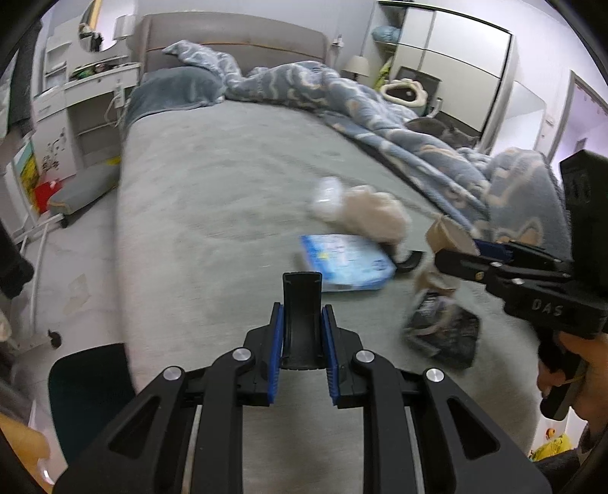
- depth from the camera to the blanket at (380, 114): 55 centimetres
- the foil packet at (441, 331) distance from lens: 15 centimetres
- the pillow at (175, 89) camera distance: 63 centimetres
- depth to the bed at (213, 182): 29 centimetres
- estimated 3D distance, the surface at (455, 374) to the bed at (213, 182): 34 centimetres
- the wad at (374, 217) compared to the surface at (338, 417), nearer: the surface at (338, 417)
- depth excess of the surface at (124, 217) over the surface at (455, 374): 9 centimetres
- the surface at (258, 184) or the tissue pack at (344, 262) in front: the tissue pack at (344, 262)
